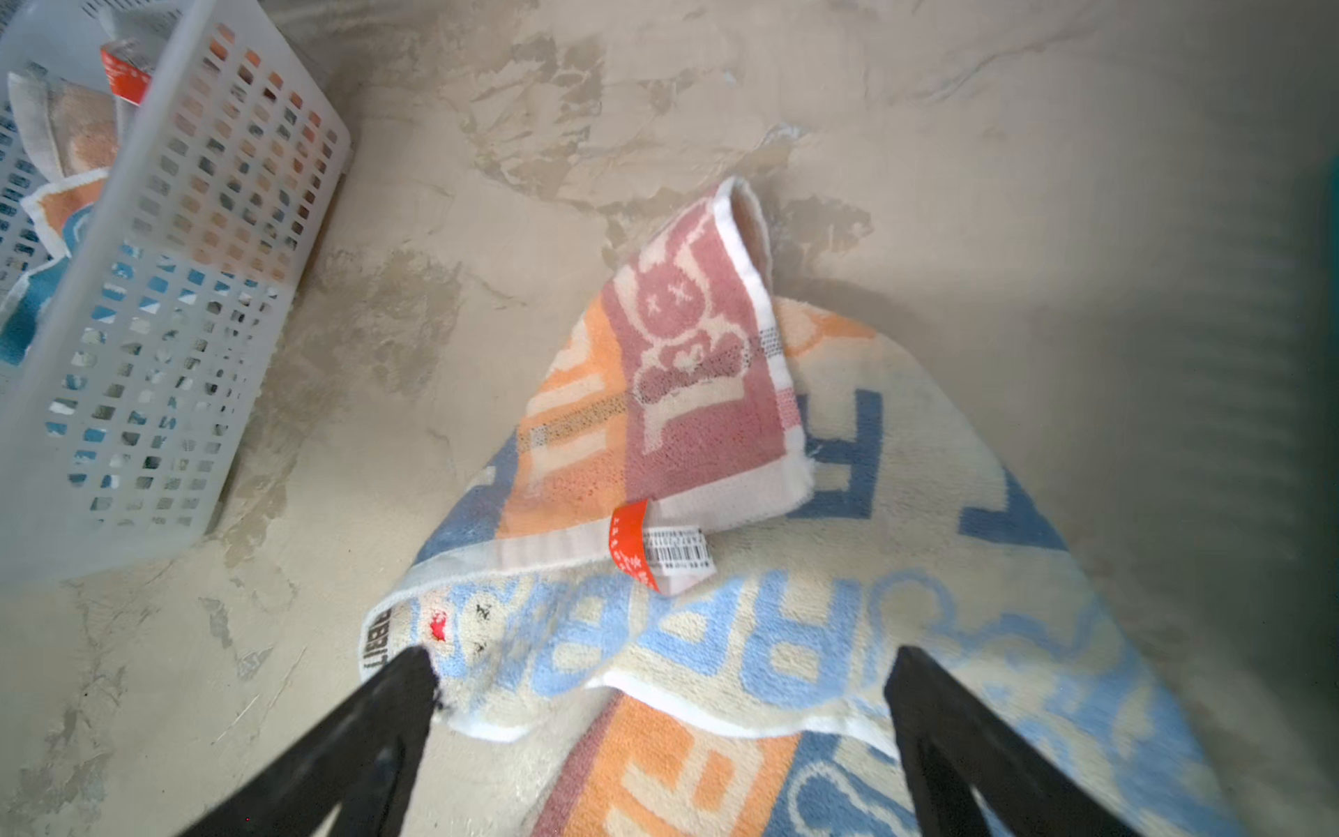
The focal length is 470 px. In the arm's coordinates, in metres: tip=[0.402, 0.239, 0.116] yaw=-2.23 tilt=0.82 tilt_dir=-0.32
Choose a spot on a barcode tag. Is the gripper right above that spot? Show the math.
Barcode tag: pixel (676, 545)
Going straight down, the gripper lands at: (729, 633)
Offset right in the image ~ -0.010 m
Offset up in the image ~ 0.026 m
Image right, in the arm's axes = (cos(yaw), sin(yaw)) = (cos(-2.23), sin(-2.23)) = (-0.612, -0.790)
Image up, in the arm's axes = (-sin(yaw), cos(yaw)) = (0.790, -0.612)
Move = offset right * image right + offset up * image up = -0.010 * (-0.612, -0.790) + 0.026 * (0.790, -0.612) = (0.027, -0.008) m
Target = tip + move = (0.402, 0.239) + (0.027, -0.008) = (0.429, 0.231) m
Length of the move = sqrt(0.027**2 + (-0.008)**2) = 0.028 m
Lined up (within 0.02 m)? 0.028 >= 0.02, so no
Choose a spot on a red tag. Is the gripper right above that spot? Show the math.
Red tag: pixel (625, 524)
Going straight down, the gripper lands at: (729, 633)
Offset right in the image ~ -0.031 m
Offset up in the image ~ 0.033 m
Image right, in the arm's axes = (cos(yaw), sin(yaw)) = (cos(-2.23), sin(-2.23)) = (-0.612, -0.790)
Image up, in the arm's axes = (-sin(yaw), cos(yaw)) = (0.790, -0.612)
Move = offset right * image right + offset up * image up = -0.031 * (-0.612, -0.790) + 0.033 * (0.790, -0.612) = (0.045, 0.004) m
Target = tip + move = (0.402, 0.239) + (0.045, 0.004) = (0.447, 0.243) m
Length of the move = sqrt(0.045**2 + 0.004**2) = 0.045 m
Lined up (within 0.02 m)? 0.045 >= 0.02, so no
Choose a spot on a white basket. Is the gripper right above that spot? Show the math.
White basket: pixel (137, 385)
Going straight down, the gripper lands at: (729, 633)
Offset right in the image ~ -0.286 m
Offset up in the image ~ 0.103 m
Image right, in the arm's axes = (cos(yaw), sin(yaw)) = (cos(-2.23), sin(-2.23)) = (-0.612, -0.790)
Image up, in the arm's axes = (-sin(yaw), cos(yaw)) = (0.790, -0.612)
Move = offset right * image right + offset up * image up = -0.286 * (-0.612, -0.790) + 0.103 * (0.790, -0.612) = (0.256, 0.163) m
Target = tip + move = (0.402, 0.239) + (0.256, 0.163) = (0.658, 0.402) m
Length of the move = sqrt(0.256**2 + 0.163**2) = 0.303 m
Lined up (within 0.02 m)? 0.303 >= 0.02, so no
